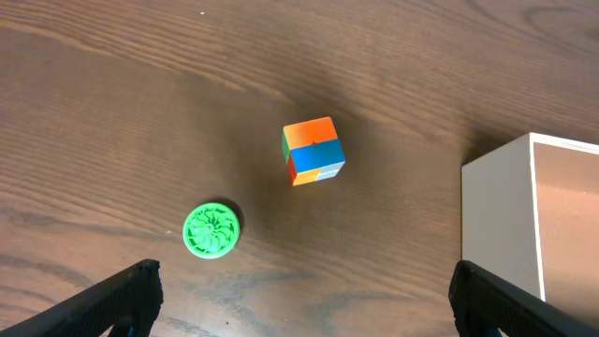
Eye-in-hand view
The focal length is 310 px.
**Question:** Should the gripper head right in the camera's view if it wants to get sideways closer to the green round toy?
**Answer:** no

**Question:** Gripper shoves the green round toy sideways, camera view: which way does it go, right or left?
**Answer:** left

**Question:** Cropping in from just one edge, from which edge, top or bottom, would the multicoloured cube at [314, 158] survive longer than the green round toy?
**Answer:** bottom

